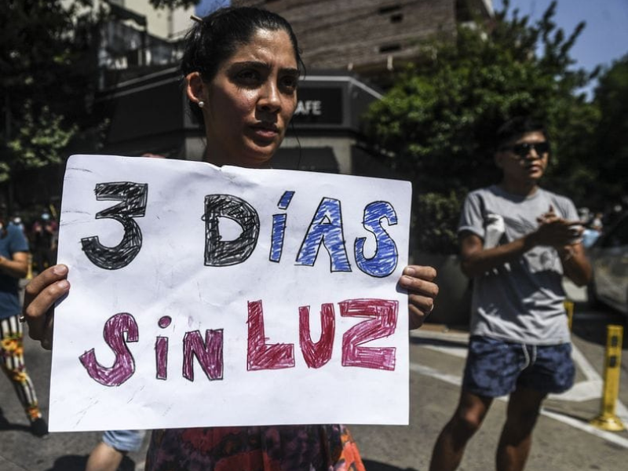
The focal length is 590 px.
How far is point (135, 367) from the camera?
1.22 meters

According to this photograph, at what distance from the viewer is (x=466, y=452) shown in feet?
13.2

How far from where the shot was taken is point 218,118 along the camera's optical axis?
4.64 ft

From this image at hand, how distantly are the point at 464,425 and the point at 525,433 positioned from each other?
1.06 feet

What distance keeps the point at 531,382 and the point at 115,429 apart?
6.96 ft

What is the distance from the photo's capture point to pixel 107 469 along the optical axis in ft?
8.63

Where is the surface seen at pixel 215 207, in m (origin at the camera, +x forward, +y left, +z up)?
(1.29, 0.22, 0.06)

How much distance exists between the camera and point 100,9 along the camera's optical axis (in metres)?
15.9

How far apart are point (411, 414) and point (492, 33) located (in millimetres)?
9804

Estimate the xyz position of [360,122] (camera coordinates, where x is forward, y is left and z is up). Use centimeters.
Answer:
(1393, -111, 269)

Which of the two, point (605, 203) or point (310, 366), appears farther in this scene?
point (605, 203)

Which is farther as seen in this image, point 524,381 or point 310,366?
point 524,381

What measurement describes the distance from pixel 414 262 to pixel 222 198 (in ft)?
26.4

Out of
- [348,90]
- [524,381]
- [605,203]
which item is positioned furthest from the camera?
[605,203]

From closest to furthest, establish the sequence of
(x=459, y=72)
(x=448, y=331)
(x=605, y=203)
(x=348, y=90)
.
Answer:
(x=448, y=331), (x=459, y=72), (x=348, y=90), (x=605, y=203)

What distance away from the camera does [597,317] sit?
378 inches

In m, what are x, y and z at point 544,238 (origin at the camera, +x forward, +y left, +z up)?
(2.54, -0.99, -0.01)

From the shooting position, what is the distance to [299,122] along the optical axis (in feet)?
47.6

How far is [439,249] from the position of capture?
28.5 feet

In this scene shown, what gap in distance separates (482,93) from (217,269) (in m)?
9.60

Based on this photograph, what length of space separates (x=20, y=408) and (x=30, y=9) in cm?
1266

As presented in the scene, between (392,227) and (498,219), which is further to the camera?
(498,219)

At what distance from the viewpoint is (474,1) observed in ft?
47.2
